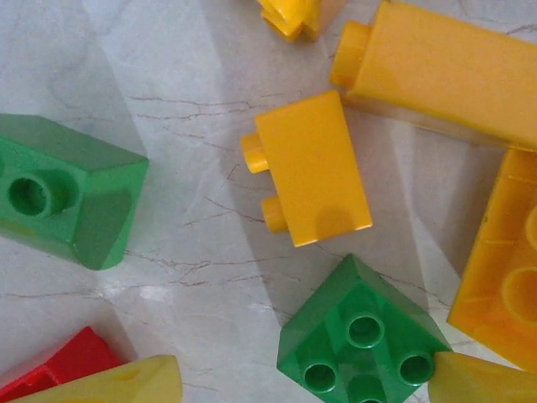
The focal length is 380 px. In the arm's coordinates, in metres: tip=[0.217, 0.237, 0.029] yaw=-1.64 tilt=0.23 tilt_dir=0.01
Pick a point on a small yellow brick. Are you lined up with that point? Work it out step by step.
Small yellow brick: at (312, 168)
Spot straight below the gripper: (303, 373)
Offset right in the image ~ 0.002 m
Offset up in the image ~ 0.050 m
Image right, in the arm's axes = (cos(yaw), sin(yaw)) = (cos(-1.64), sin(-1.64)) = (-0.069, -0.998)
Image up, in the arm's axes = (-sin(yaw), cos(yaw)) = (0.998, -0.069)
Move = offset right * image right + offset up * image up = 0.002 * (-0.069, -0.998) + 0.050 * (0.998, -0.069) = (0.050, -0.005) m
Goal = tip + move = (0.217, 0.237) + (0.050, -0.005) = (0.267, 0.232) m
Length of the move = sqrt(0.050**2 + (-0.005)**2) = 0.050 m
Lined up (within 0.02 m)? 0.050 >= 0.02, so no
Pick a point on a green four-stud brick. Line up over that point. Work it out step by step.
Green four-stud brick: at (361, 340)
Spot straight below the gripper: (303, 373)
Offset right in the image ~ 0.013 m
Offset up in the image ~ 0.011 m
Image right, in the arm's axes = (cos(yaw), sin(yaw)) = (cos(-1.64), sin(-1.64)) = (-0.069, -0.998)
Image up, in the arm's axes = (-sin(yaw), cos(yaw)) = (0.998, -0.069)
Move = offset right * image right + offset up * image up = 0.013 * (-0.069, -0.998) + 0.011 * (0.998, -0.069) = (0.010, -0.014) m
Goal = tip + move = (0.217, 0.237) + (0.010, -0.014) = (0.227, 0.223) m
Length of the move = sqrt(0.010**2 + (-0.014)**2) = 0.017 m
Already lined up (within 0.02 m)? 0.017 < 0.02, so yes
